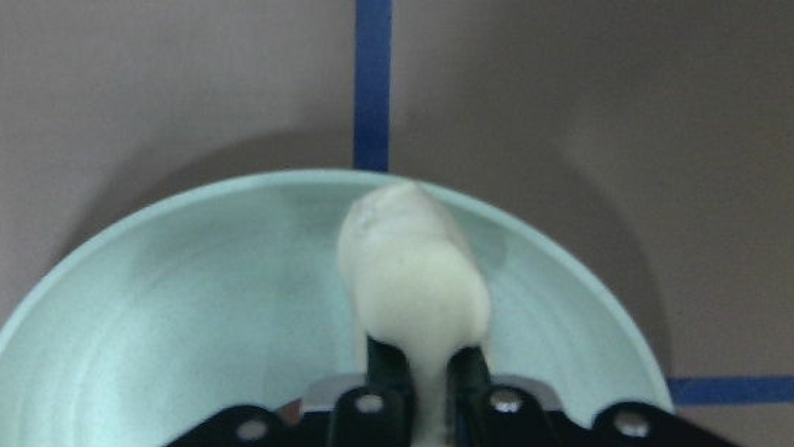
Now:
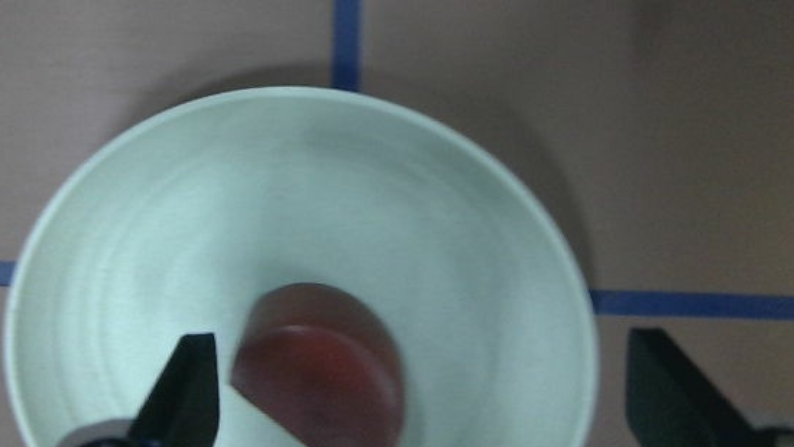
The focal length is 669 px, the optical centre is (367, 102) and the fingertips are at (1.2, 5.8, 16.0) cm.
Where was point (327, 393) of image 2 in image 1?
out of view
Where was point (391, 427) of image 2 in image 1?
out of view
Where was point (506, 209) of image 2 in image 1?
[568, 295]
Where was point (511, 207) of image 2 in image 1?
[573, 293]
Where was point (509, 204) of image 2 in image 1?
[571, 290]
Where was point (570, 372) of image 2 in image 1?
out of view
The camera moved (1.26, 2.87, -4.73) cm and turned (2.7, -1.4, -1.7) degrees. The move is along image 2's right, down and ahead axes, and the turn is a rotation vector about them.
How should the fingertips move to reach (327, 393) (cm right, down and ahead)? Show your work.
In image 1: out of view, so can't triangulate
Estimated depth ≈ 20.9 cm
Right of the camera = (x - centre x) · depth / focal length = (327 - 367) · 20.9 / 669 = -1.2 cm
Down from the camera = (y - centre y) · depth / focal length = (393 - 102) · 20.9 / 669 = 9.1 cm
Offset = (right, down, depth) - fingertips = (-1.2, 9.1, 20.9) - (1.2, 5.8, 16.0) = (-2.4, 3.3, 4.9) cm
Between the fingers? no
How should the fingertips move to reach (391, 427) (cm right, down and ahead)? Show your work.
In image 1: out of view, so can't triangulate
Estimated depth ≈ 21.4 cm
Right of the camera = (x - centre x) · depth / focal length = (391 - 367) · 21.4 / 669 = 0.8 cm
Down from the camera = (y - centre y) · depth / focal length = (427 - 102) · 21.4 / 669 = 10.4 cm
Offset = (right, down, depth) - fingertips = (0.8, 10.4, 21.4) - (1.2, 5.8, 16.0) = (-0.4, 4.6, 5.4) cm
Between the fingers? no
